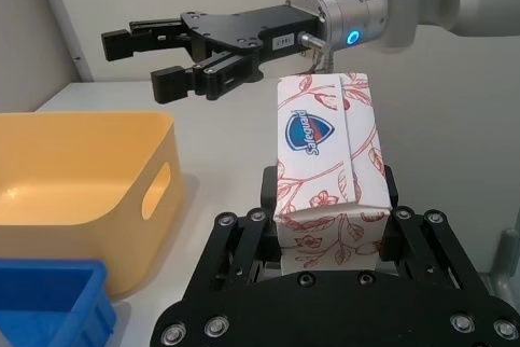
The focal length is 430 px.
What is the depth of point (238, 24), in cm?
31.3
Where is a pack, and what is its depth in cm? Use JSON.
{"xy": [329, 151], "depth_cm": 15.7}
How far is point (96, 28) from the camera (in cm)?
84.3
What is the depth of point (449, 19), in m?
0.403
